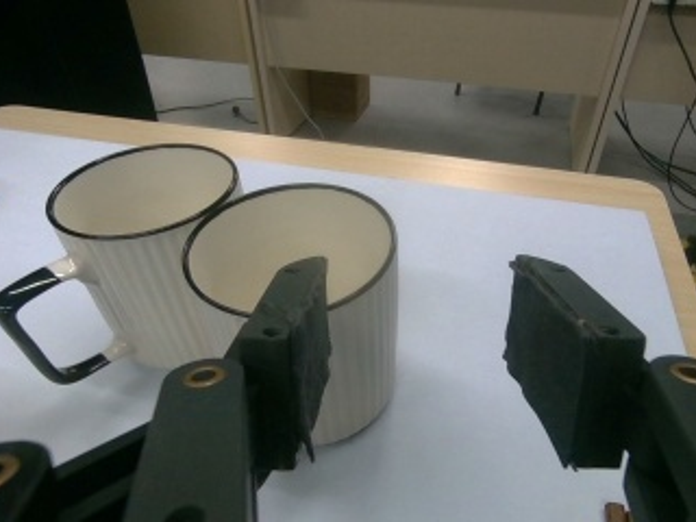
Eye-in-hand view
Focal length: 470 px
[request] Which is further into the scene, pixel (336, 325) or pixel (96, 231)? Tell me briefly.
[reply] Pixel (96, 231).
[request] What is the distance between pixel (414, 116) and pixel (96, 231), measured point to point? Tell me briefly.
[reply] It comes to 2.06 meters.
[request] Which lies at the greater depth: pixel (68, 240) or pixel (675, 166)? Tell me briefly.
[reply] Probably pixel (675, 166).
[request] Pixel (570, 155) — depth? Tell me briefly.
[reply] 1.83 meters, roughly.
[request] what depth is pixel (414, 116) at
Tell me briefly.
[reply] Looks like 2.16 meters.
